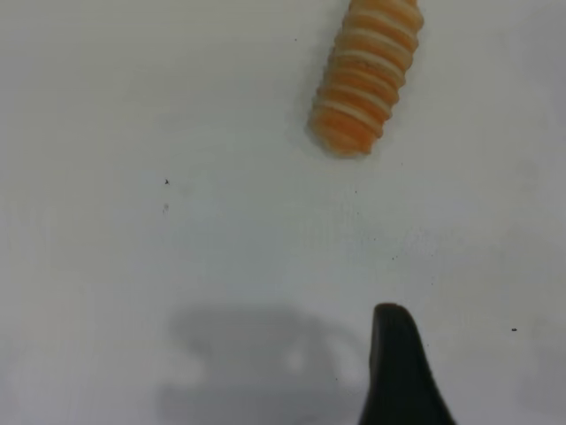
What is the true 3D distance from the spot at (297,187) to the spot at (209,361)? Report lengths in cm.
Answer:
Somewhere around 15.2 cm.
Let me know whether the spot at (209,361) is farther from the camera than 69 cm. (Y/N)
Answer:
N
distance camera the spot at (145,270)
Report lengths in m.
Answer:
It's 0.422 m away.
